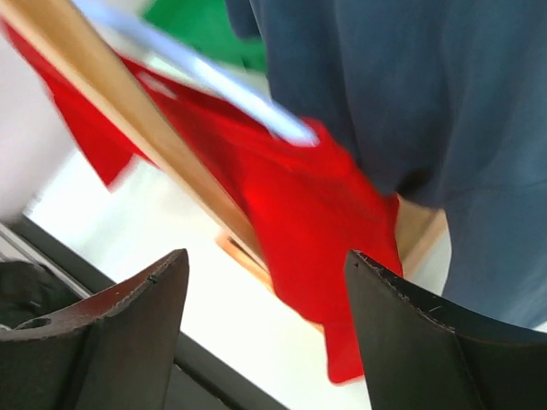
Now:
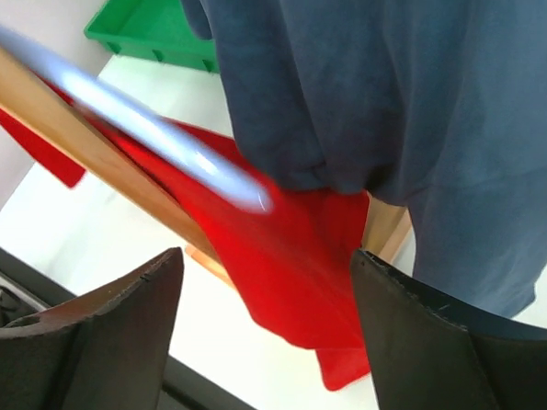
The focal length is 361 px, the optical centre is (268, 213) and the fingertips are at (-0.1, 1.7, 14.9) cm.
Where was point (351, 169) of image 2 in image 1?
[387, 171]
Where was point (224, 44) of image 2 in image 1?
[274, 44]
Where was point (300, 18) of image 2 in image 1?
[354, 21]
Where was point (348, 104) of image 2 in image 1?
[394, 107]
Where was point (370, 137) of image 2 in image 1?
[412, 140]
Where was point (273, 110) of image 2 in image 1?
[313, 109]
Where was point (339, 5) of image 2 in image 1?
[400, 7]
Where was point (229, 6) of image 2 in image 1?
[283, 7]
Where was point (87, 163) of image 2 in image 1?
[156, 147]
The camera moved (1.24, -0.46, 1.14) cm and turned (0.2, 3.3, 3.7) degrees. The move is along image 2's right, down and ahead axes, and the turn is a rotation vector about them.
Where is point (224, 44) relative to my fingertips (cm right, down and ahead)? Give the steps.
In image 1: (274, 44)
Lens distortion: small
With the camera's turn undone = (274, 44) rotated by (-0.2, -3.3, -3.7) degrees = (242, 46)
Parallax in x = 242 - 224 = 18 px
Pixels from centre = 242 - 268 = -26 px
Depth = (focal length · move right - pixels from centre · move ahead) / parallax = (361 · 1.24 - (-26) · 1.14) / 18 = (447.64 - (-29.64)) / 18 = 477.28 / 18 = 26.5 cm
Right of the camera = (x - centre x) · depth / focal length = (224 - 268) · 26.5 / 361 = -3.2 cm
Down from the camera = (y - centre y) · depth / focal length = (44 - 213) · 26.5 / 361 = -12.4 cm
From the fingertips = (right, down, depth) - fingertips = (-3.2, -12.4, 26.5) - (-0.1, 1.7, 14.9) = (-3.1, -14.1, 11.6) cm
Between the fingers? no
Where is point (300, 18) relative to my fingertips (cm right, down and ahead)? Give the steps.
In image 1: (354, 21)
Lens distortion: small
With the camera's turn undone = (354, 21) rotated by (-0.2, -3.3, -3.7) degrees = (320, 20)
Parallax in x = 320 - 300 = 20 px
Pixels from centre = 320 - 268 = 52 px
Depth = (focal length · move right - pixels from centre · move ahead) / parallax = (361 · 1.24 - 52 · 1.14) / 20 = (447.64 - 59.28) / 20 = 388.36 / 20 = 19.4 cm
Right of the camera = (x - centre x) · depth / focal length = (300 - 268) · 19.4 / 361 = 1.7 cm
Down from the camera = (y - centre y) · depth / focal length = (18 - 213) · 19.4 / 361 = -10.5 cm
From the fingertips = (right, down, depth) - fingertips = (1.7, -10.5, 19.4) - (-0.1, 1.7, 14.9) = (1.8, -12.2, 4.5) cm
Between the fingers? no
